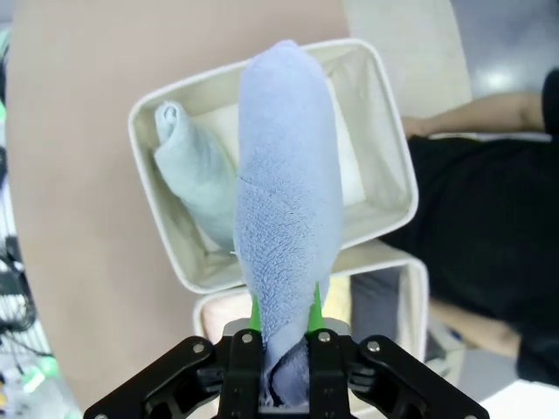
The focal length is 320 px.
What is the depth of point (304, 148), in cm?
15.8
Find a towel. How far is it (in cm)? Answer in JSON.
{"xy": [284, 218], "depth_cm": 14.1}
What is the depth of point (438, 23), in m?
1.320
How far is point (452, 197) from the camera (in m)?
0.460
